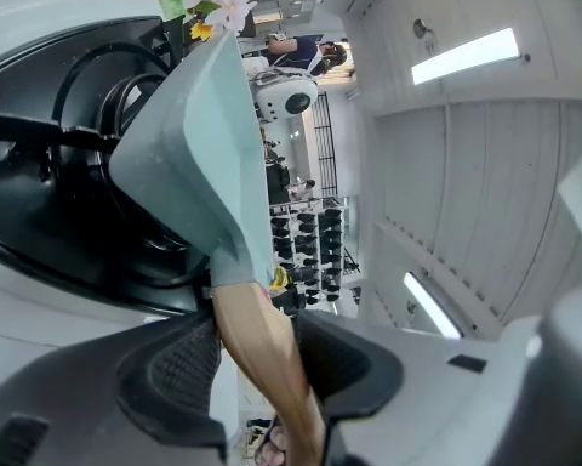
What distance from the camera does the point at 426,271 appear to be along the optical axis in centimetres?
238.0

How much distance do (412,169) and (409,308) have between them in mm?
1996

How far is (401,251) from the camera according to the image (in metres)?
3.00

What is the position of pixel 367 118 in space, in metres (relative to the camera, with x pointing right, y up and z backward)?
(1.404, 1.950, -2.817)

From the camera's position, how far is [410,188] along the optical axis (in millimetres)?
2612

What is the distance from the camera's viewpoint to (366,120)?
2.84 metres

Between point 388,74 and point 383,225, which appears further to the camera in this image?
point 383,225

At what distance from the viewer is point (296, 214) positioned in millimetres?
2827

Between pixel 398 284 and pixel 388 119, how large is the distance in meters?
2.85

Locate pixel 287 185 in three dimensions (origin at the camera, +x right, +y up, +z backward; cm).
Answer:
(-4.2, 85.5, -321.5)

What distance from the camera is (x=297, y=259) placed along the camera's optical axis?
3201mm

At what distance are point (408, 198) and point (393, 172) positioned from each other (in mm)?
527

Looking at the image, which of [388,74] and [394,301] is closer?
[388,74]

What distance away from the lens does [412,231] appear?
107.84 inches

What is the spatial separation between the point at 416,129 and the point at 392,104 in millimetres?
590

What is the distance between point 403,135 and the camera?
95.38 inches
